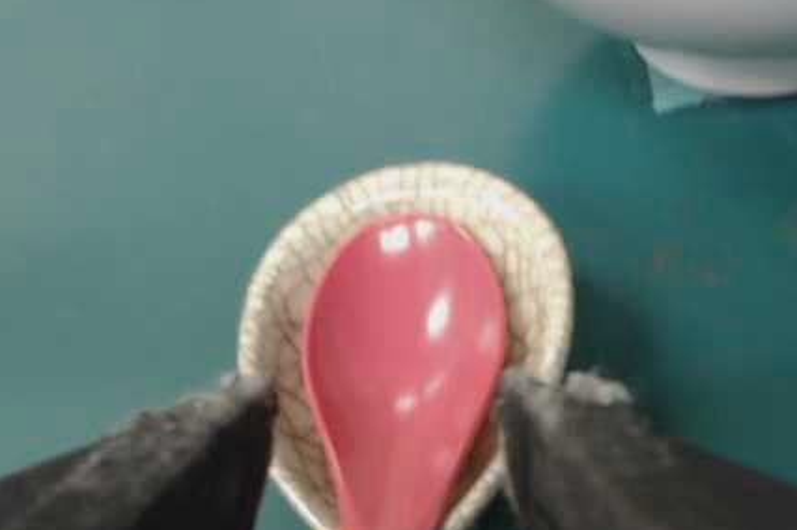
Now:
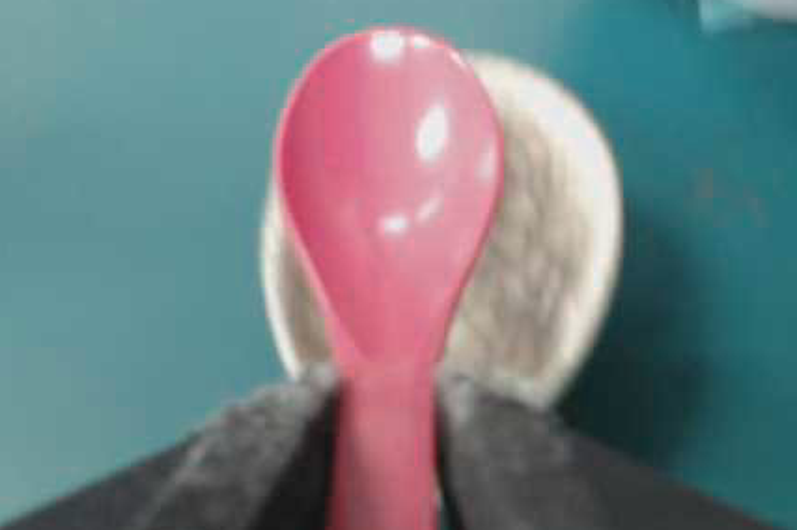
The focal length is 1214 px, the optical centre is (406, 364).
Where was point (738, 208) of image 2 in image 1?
[693, 277]
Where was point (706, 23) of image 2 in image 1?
[658, 105]
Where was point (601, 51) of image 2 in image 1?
[560, 141]
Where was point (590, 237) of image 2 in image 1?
[540, 315]
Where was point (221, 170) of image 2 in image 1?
[208, 281]
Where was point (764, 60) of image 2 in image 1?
[714, 137]
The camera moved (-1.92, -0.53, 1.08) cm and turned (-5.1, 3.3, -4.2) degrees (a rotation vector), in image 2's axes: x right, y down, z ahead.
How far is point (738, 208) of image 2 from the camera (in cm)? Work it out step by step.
Match in image 1: (693, 277)
Lens distortion: small
Without the rotation = (693, 277) rotated by (5.1, -3.3, 4.2) degrees = (632, 188)
Parallax in x = 632 − 738 = -106 px
Pixels from centre = 632 − 406 = 226 px
Depth = (focal length × move right − pixels from centre × move ahead) / parallax = (1214 × (-1.92) − 226 × 1.08) / (-106) = (-2330.88 − 244.08) / (-106) = -2574.96 / (-106) = 24.3 cm
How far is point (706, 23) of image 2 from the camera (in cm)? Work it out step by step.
Match in image 1: (658, 105)
Lens distortion: small
Without the rotation = (658, 105) rotated by (5.1, -3.3, 4.2) degrees = (613, 10)
Parallax in x = 613 − 706 = -93 px
Pixels from centre = 613 − 406 = 207 px
Depth = (focal length × move right − pixels from centre × move ahead) / parallax = (1214 × (-1.92) − 207 × 1.08) / (-93) = (-2330.88 − 223.56) / (-93) = -2554.44 / (-93) = 27.5 cm
